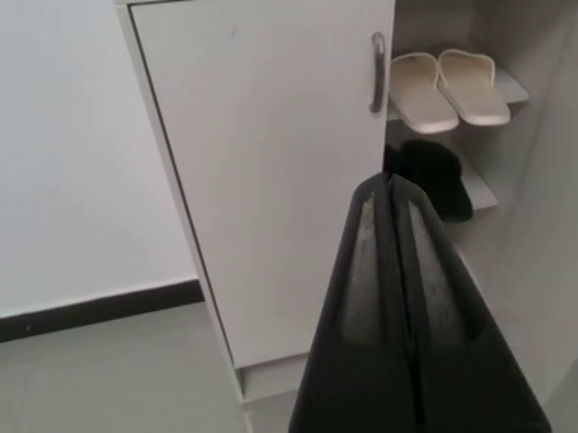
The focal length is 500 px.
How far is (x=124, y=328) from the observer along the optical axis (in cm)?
109.2

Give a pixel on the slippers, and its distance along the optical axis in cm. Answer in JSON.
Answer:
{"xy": [448, 86], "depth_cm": 64.5}

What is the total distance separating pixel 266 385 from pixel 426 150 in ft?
1.755

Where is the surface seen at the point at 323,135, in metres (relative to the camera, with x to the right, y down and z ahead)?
(0.040, -0.091, 0.554)

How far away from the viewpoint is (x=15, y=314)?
1050mm

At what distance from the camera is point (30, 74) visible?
734 mm

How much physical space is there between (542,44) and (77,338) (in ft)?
3.326

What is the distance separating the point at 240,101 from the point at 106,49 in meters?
0.325

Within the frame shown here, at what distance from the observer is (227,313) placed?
0.737 m

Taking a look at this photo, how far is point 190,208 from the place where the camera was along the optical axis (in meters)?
0.583

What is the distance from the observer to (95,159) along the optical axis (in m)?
0.845

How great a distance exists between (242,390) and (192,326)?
0.204 m

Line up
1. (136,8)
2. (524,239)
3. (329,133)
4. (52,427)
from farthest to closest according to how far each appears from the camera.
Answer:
1. (52,427)
2. (524,239)
3. (329,133)
4. (136,8)

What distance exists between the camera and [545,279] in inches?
29.01

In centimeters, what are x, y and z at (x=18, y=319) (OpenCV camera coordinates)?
(-53.0, 20.3, 105.5)

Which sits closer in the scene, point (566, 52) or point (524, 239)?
point (566, 52)

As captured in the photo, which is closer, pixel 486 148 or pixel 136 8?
pixel 136 8

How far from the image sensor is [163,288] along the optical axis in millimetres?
1080
